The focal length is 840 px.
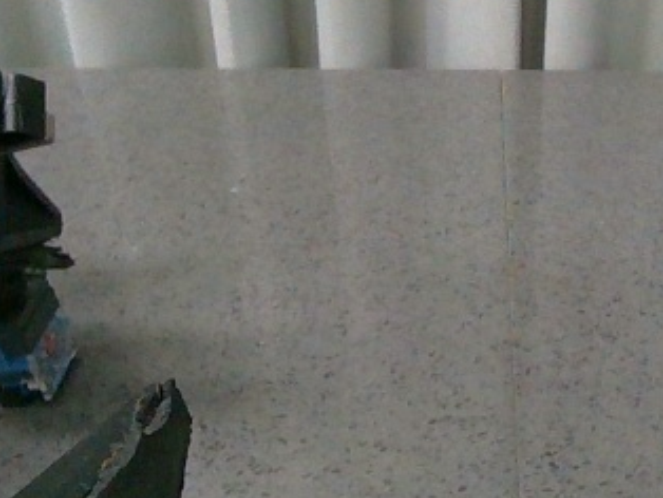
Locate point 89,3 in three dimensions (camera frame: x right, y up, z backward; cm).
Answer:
(-18.5, 19.1, -66.7)

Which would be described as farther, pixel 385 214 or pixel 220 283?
pixel 385 214

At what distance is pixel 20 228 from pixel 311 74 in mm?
384

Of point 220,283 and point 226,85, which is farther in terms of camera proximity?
point 226,85

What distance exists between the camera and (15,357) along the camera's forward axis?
32.5cm

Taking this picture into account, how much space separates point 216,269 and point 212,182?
0.096 metres

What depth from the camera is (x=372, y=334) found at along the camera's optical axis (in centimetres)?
36.9

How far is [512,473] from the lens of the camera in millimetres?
297

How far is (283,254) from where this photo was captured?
1.407ft

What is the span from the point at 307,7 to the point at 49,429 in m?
0.438

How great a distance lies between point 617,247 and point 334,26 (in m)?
0.335

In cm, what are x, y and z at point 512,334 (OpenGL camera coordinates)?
(7.9, -3.7, -36.2)

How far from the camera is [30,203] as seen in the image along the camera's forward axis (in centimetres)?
29.5

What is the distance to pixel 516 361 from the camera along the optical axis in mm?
347

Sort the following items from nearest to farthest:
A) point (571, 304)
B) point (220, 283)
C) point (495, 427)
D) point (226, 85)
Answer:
point (495, 427) < point (571, 304) < point (220, 283) < point (226, 85)

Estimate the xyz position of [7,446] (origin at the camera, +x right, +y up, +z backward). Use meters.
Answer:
(-0.119, -0.073, -0.330)

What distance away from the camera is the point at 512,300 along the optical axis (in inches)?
15.07

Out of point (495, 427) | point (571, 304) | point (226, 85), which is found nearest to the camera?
point (495, 427)

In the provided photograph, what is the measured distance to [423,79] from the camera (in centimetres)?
61.9

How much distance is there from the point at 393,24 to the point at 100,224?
318 millimetres

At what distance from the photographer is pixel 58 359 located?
0.347 metres

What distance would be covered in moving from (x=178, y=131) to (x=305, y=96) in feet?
0.315

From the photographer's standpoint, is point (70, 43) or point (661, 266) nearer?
point (661, 266)
